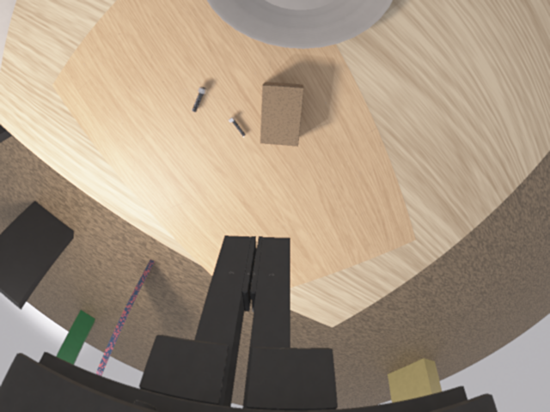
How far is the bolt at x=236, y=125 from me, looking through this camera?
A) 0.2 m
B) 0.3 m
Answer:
B
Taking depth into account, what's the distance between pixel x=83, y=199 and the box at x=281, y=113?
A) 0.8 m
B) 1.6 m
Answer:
B
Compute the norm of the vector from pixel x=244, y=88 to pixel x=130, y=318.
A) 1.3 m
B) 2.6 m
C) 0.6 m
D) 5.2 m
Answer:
B
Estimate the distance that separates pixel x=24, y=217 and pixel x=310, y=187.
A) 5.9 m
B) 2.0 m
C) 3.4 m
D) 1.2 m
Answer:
B
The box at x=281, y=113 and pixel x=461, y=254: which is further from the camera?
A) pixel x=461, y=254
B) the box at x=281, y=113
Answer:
A
